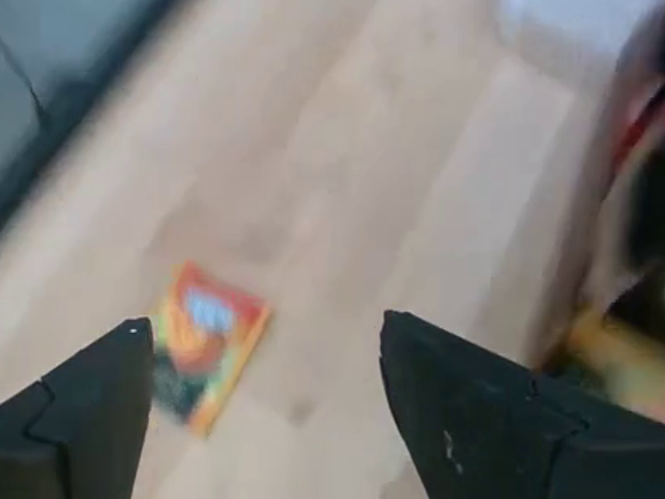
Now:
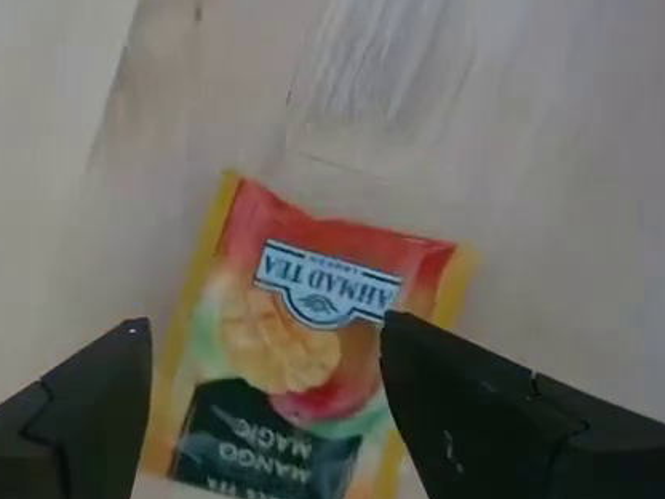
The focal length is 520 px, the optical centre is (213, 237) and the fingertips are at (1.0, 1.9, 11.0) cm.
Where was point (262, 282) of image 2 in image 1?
[184, 306]
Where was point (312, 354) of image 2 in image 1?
[195, 341]
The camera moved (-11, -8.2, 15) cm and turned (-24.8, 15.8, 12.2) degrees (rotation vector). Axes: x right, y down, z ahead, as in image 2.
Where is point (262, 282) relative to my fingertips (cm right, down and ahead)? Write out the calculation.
In image 1: (184, 306)
Lens distortion: small
Corrected for the turn = (184, 306) rotated by (24.8, -15.8, -12.2) degrees = (20, 95)
Shift in x = 20 - 262 = -242 px
Pixels from centre = 20 - 213 = -193 px
Depth = (focal length * move right - pixels from centre * move ahead) / shift = (520 * (-11) - (-193) * 15) / (-242) = (-5720 - (-2895)) / (-242) = -2825 / (-242) = 11.7 cm
Right of the camera = (x - centre x) * depth / focal length = (262 - 213) * 11.7 / 520 = 1.1 cm
Down from the camera = (y - centre y) * depth / focal length = (282 - 237) * 11.7 / 520 = 1.0 cm
From the fingertips = (right, down, depth) - fingertips = (1.1, 1.0, 11.7) - (1.0, 1.9, 11.0) = (0.1, -0.9, 0.7) cm
Is that point where the fingertips would close? maybe
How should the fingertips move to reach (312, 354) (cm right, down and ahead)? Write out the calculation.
In image 1: (195, 341)
Lens distortion: small
Corrected for the turn = (195, 341) rotated by (24.8, -15.8, -12.2) degrees = (43, 130)
Shift in x = 43 - 312 = -269 px
Pixels from centre = 43 - 213 = -170 px
Depth = (focal length * move right - pixels from centre * move ahead) / shift = (520 * (-11) - (-170) * 15) / (-269) = (-5720 - (-2550)) / (-269) = -3170 / (-269) = 11.8 cm
Right of the camera = (x - centre x) * depth / focal length = (312 - 213) * 11.8 / 520 = 2.2 cm
Down from the camera = (y - centre y) * depth / focal length = (354 - 237) * 11.8 / 520 = 2.7 cm
From the fingertips = (right, down, depth) - fingertips = (2.2, 2.7, 11.8) - (1.0, 1.9, 11.0) = (1.2, 0.8, 0.8) cm
Is that point where the fingertips would close? maybe
